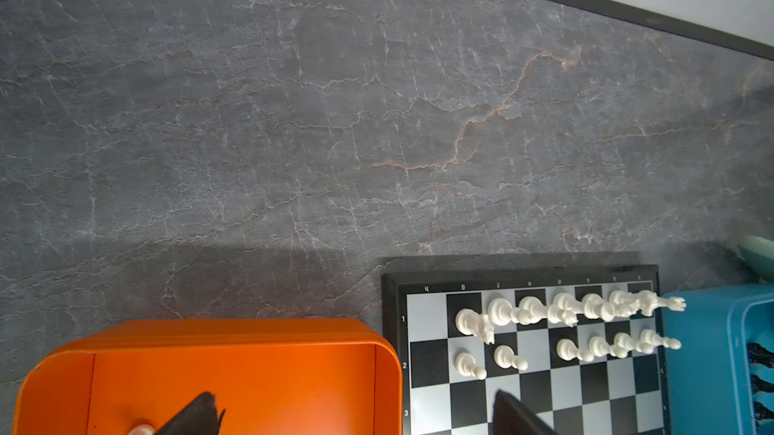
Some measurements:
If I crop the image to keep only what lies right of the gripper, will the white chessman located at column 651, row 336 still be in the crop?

Yes

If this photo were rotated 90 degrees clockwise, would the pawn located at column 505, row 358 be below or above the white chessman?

Above

